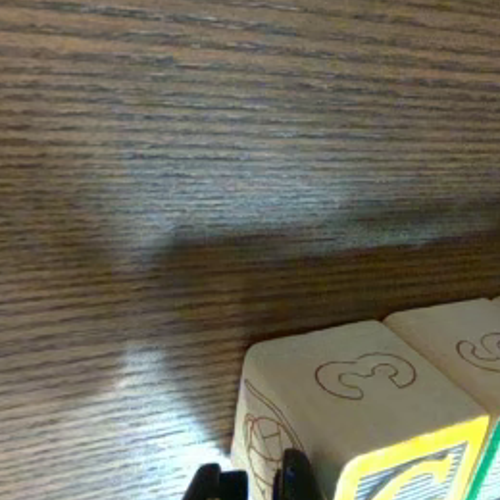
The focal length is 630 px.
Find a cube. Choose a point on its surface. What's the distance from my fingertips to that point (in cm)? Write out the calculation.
Where the fingertips would meet: at (229, 497), depth: about 9.5 cm
Cube: at (347, 399), depth: about 10.1 cm
Ahead = object depth - fingertip depth = 10.1 - 9.5 = 0.6 cm
Right of the fingertips: about 1.9 cm
Down from the fingertips: about -1.4 cm
Straight-line distance = sqrt(ahead^2 + right^2 + down^2) = sqrt(0.6^2 + 1.9^2 + (-1.4)^2) = 2.4 cm
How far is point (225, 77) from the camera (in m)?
0.09
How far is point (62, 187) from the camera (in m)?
0.09
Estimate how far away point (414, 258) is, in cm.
12.2
